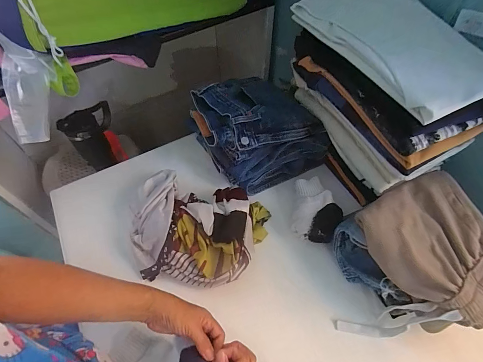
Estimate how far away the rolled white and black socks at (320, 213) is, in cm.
58.6
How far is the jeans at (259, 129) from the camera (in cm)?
65.7
